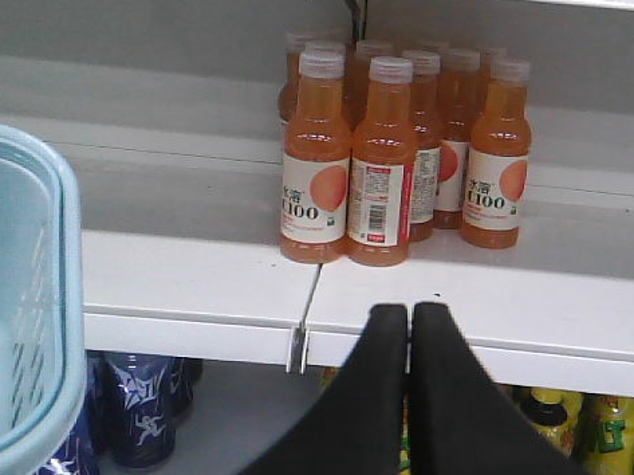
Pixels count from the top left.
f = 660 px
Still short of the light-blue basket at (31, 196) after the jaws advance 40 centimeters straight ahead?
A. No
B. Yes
A.
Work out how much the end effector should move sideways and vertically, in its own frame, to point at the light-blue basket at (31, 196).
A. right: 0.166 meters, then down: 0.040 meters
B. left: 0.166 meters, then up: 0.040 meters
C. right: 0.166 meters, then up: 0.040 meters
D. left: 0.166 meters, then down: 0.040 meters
D.
